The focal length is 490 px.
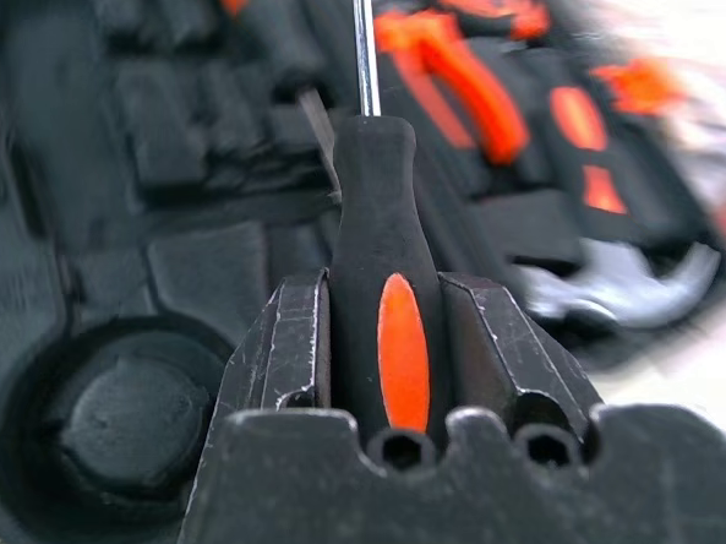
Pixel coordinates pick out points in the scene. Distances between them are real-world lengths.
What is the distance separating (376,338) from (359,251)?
0.056ft

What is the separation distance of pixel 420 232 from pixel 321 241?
0.276 feet

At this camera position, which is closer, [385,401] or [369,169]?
[385,401]

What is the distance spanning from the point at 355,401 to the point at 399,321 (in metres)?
0.015

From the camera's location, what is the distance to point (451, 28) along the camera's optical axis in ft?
0.819

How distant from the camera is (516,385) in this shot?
62 mm

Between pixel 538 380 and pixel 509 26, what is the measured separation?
263 mm

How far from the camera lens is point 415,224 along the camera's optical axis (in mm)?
96

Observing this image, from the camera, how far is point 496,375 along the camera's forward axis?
0.065 meters

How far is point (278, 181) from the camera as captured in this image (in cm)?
18.3

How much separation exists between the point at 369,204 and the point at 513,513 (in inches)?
2.53

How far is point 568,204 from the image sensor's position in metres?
0.219

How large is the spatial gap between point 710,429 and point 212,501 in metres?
0.048

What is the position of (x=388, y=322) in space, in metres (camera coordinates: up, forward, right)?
(-0.008, 0.083, 0.004)

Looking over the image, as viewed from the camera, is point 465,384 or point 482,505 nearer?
point 482,505

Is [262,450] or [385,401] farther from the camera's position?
[385,401]

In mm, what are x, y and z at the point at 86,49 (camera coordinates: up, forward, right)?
(89, 190, -110)

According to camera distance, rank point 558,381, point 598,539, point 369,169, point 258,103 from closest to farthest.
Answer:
point 598,539
point 558,381
point 369,169
point 258,103

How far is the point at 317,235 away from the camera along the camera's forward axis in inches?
6.96

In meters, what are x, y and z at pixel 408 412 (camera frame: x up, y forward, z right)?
(-0.022, 0.077, 0.007)

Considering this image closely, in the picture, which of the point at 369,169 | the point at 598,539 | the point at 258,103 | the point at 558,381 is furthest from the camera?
the point at 258,103

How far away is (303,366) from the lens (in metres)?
0.062

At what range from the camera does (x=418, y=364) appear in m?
0.081
